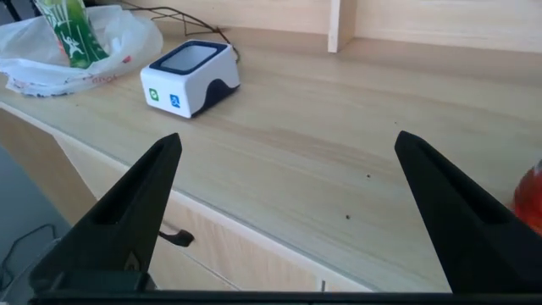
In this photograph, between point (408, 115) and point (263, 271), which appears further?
point (408, 115)

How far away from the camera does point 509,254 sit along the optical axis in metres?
0.07

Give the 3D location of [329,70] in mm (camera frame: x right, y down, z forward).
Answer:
(101, -140, 472)

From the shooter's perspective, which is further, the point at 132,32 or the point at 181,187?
the point at 132,32

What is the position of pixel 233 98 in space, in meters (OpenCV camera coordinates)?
(-0.057, -0.083, 0.423)

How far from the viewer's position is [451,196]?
3.27 inches

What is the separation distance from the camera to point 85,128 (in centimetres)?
38.9

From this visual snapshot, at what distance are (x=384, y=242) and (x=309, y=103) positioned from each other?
0.23 meters

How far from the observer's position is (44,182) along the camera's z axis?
1.10 m

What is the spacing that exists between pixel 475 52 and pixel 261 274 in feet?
1.67

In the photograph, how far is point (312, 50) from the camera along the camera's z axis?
1.817ft

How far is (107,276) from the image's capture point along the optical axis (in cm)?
6.1

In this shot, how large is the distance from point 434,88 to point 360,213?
0.865 ft

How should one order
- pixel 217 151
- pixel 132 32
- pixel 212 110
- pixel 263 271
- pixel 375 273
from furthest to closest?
pixel 132 32 > pixel 212 110 > pixel 217 151 > pixel 263 271 > pixel 375 273

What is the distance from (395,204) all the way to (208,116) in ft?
0.86

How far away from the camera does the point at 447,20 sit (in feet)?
1.60

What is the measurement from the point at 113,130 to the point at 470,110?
46.8 cm

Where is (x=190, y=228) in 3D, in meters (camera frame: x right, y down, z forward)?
(-0.093, 0.088, 0.322)

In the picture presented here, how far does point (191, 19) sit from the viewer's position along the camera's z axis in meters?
0.79

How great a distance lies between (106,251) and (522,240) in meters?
0.10

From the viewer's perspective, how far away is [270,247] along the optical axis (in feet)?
0.77

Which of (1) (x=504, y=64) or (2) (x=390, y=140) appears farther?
(1) (x=504, y=64)

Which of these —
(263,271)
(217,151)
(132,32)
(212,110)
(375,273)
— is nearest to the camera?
(375,273)
